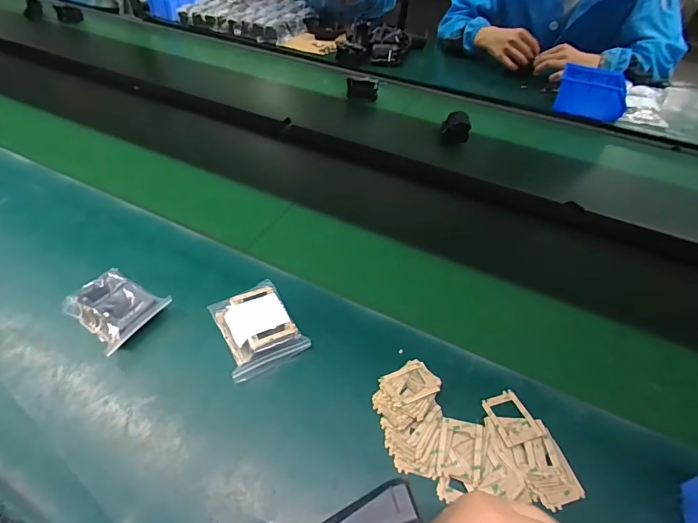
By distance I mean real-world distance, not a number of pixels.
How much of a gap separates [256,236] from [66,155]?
42.0cm

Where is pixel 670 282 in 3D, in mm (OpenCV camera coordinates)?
(486, 31, 619)

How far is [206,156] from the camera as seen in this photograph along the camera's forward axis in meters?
1.32

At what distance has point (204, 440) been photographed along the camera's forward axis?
1.355ft

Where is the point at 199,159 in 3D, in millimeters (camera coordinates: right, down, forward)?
(-492, -335, 1348)

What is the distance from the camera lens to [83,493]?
0.38 meters

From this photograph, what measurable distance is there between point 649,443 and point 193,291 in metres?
0.53

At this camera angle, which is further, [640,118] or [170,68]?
[170,68]

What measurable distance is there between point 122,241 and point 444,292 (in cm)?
47.7

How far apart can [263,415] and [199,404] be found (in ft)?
0.23

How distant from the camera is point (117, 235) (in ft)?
1.95

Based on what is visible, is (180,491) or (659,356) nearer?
(180,491)

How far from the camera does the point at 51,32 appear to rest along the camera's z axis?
4.160 feet

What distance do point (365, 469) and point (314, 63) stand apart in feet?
3.33

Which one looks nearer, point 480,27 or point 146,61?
point 480,27

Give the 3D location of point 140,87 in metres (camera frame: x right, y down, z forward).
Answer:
(-0.473, -0.393, 0.927)

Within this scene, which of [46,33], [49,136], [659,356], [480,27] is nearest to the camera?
[659,356]

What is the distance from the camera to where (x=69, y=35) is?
1279 millimetres

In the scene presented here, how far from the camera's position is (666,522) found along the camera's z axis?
0.36 meters

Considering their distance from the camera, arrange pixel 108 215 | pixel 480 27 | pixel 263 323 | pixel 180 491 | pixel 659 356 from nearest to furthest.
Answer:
pixel 180 491
pixel 263 323
pixel 659 356
pixel 108 215
pixel 480 27

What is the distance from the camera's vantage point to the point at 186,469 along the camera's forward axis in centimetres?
39.5

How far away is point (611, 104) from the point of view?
2.585 feet

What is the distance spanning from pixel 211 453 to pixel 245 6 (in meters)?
1.27
